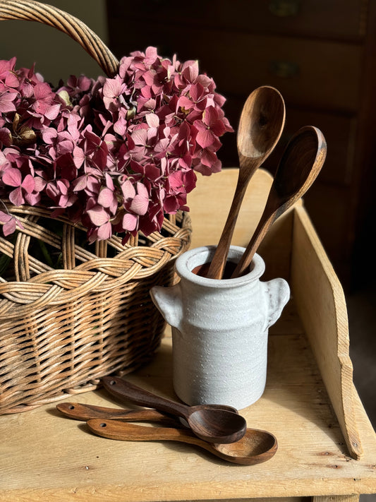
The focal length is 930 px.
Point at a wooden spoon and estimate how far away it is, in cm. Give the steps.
Location: (250, 157)
Edges: (214, 277), (271, 87)
Span in the image = sqrt((271 - 214)^2 + (277 - 87)^2) = 198 px
Physical span: about 20.7 cm
Distance = focal length * physical span / span in the image = 930 * 20.7 / 198 = 97.2 cm
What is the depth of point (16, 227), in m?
0.872
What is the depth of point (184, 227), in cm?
100.7
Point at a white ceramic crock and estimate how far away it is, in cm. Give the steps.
Location: (219, 330)
Edges: (214, 246), (219, 403)
Span in the image = sqrt((219 - 214)^2 + (403 - 246)^2) = 157 px
Physical span: about 15.8 cm
Distance = focal length * physical span / span in the image = 930 * 15.8 / 157 = 93.6 cm
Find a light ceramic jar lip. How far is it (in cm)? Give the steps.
Location: (206, 257)
Edges: (176, 264), (264, 269)
Span in the image = sqrt((264 - 176)^2 + (269 - 264)^2) = 88 px
Physical span: about 9.2 cm
Distance = focal length * physical span / span in the image = 930 * 9.2 / 88 = 97.2 cm
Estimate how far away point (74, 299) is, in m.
0.918
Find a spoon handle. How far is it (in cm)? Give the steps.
Location: (143, 433)
Edges: (88, 426), (211, 445)
Span in the image = sqrt((211 - 88)^2 + (445 - 426)^2) = 124 px
Physical span: about 12.4 cm
Distance = focal length * physical span / span in the image = 930 * 12.4 / 124 = 93.0 cm
